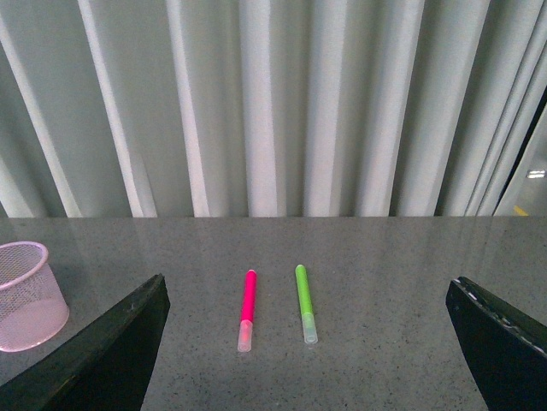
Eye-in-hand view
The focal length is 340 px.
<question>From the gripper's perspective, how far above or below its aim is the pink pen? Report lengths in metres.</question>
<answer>0.261 metres down.</answer>
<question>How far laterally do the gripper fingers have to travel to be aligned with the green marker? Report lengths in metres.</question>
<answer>0.034 metres right.</answer>
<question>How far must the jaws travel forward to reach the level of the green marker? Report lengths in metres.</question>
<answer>Around 0.217 metres.</answer>
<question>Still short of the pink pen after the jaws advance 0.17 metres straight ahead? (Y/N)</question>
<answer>Y.</answer>
